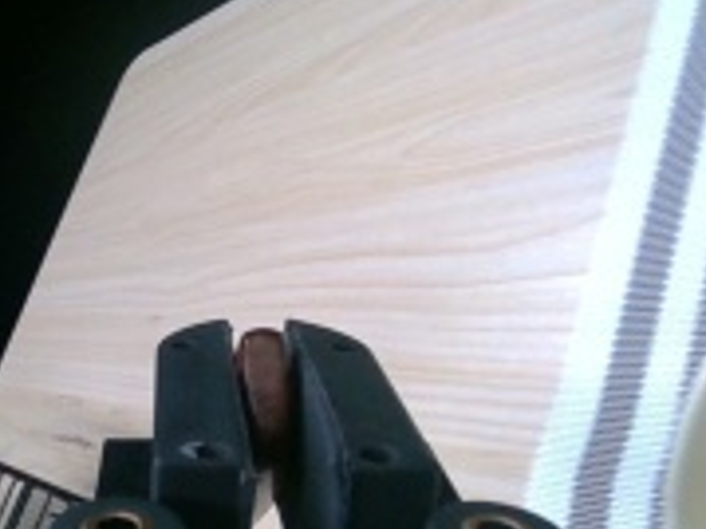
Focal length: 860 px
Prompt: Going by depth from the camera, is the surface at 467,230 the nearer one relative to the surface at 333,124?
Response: Yes

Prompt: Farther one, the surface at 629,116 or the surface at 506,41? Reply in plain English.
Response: The surface at 506,41, it's more distant.

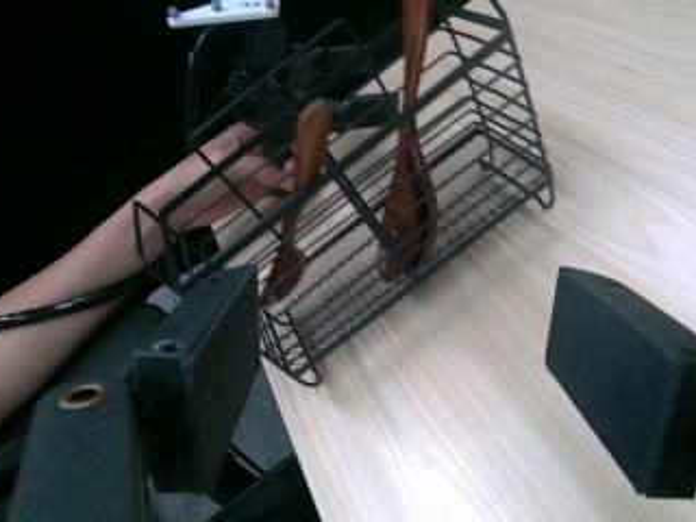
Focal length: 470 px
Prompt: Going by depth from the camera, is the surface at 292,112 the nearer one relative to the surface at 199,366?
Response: No

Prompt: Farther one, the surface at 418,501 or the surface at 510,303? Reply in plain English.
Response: The surface at 510,303, it's more distant.

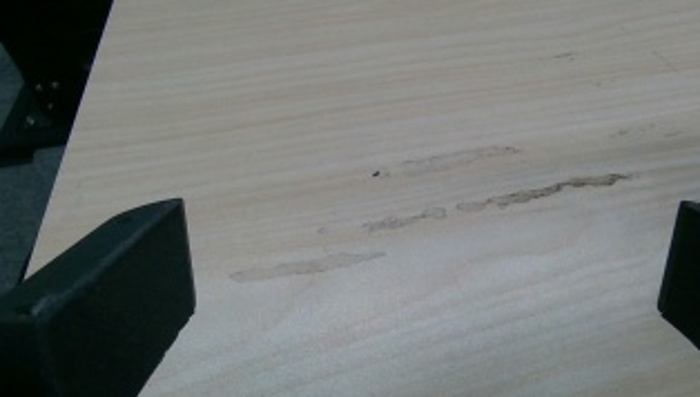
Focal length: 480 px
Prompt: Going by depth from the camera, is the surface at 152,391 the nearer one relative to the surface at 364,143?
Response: Yes

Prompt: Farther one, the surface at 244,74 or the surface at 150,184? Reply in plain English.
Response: The surface at 244,74, it's more distant.

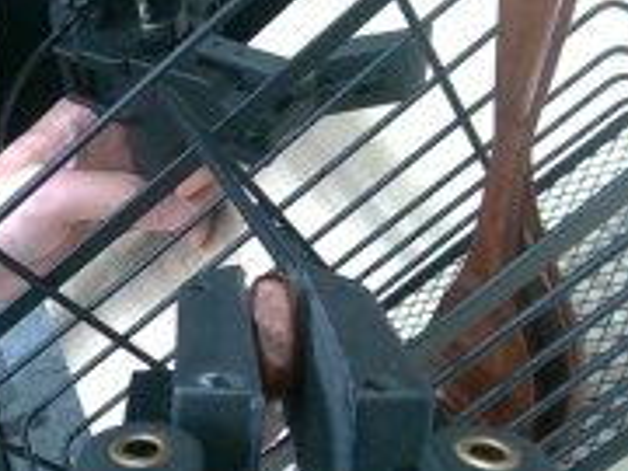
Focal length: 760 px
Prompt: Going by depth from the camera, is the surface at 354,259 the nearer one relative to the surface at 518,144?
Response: No

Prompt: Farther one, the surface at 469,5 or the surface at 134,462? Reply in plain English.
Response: The surface at 469,5, it's more distant.

